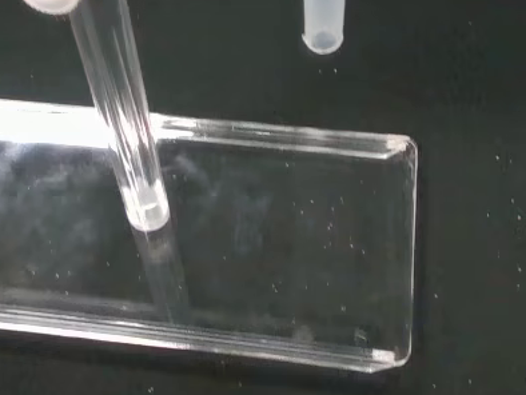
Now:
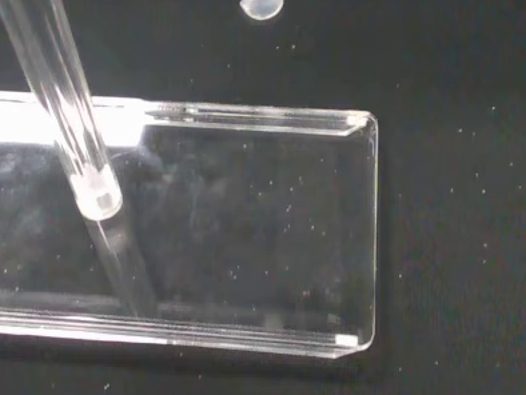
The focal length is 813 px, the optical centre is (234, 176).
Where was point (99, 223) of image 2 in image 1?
[146, 233]
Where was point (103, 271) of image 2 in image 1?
[149, 279]
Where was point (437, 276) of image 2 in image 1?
[471, 297]
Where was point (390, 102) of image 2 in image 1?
[429, 125]
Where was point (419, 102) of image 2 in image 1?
[457, 126]
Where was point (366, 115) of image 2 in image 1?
[406, 139]
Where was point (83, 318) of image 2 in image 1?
[129, 323]
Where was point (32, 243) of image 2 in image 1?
[82, 250]
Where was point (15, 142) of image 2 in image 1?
[67, 153]
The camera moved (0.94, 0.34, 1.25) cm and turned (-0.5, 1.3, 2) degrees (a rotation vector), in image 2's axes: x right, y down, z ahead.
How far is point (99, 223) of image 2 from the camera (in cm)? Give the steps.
In image 1: (146, 233)
Lens distortion: small
With the camera's turn undone = (146, 233) rotated by (0.5, -1.3, -2) degrees = (129, 229)
Shift in x = 129 - 99 = 30 px
Pixels from centre = 129 - 234 = -105 px
Depth = (focal length * move right - pixels from centre * move ahead) / shift = (813 * 0.94 - (-105) * 1.25) / 30 = (764.22 - (-131.25)) / 30 = 895.47 / 30 = 29.8 cm
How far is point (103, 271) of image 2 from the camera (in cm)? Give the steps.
In image 1: (149, 279)
Lens distortion: small
With the camera's turn undone = (149, 279) rotated by (0.5, -1.3, -2) degrees = (134, 275)
Shift in x = 134 - 103 = 31 px
Pixels from centre = 134 - 234 = -100 px
Depth = (focal length * move right - pixels from centre * move ahead) / shift = (813 * 0.94 - (-100) * 1.25) / 31 = (764.22 - (-125)) / 31 = 889.22 / 31 = 28.7 cm
